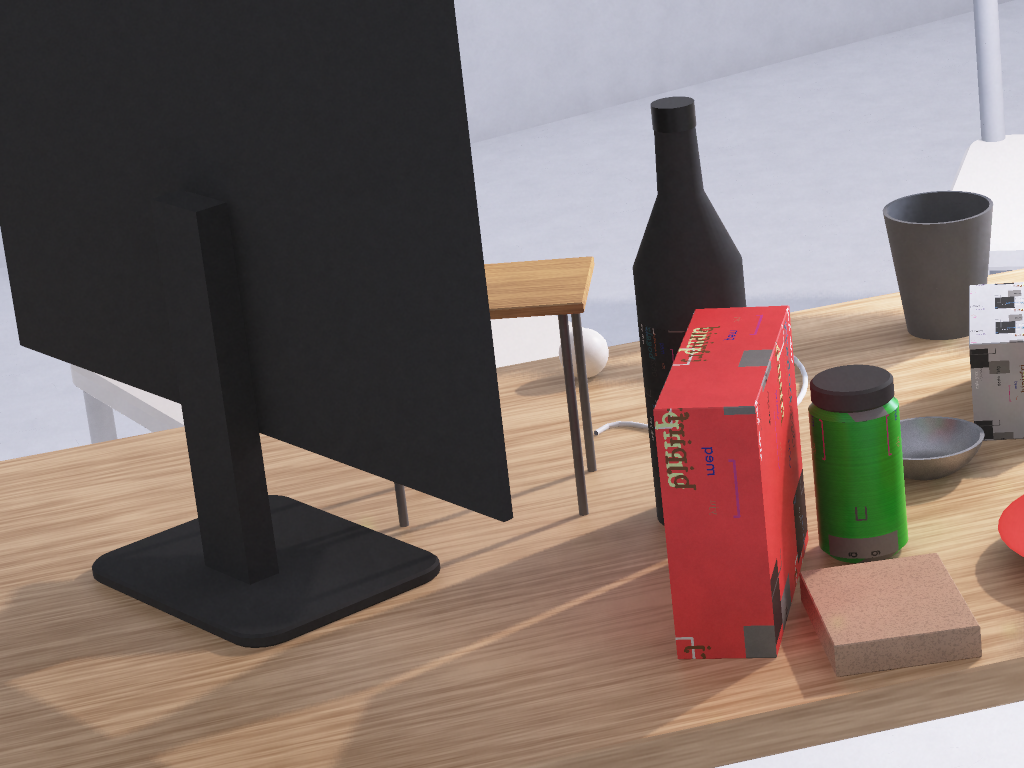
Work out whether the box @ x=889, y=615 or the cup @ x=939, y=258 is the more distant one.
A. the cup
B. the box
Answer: A.
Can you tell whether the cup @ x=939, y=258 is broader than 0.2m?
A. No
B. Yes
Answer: A.
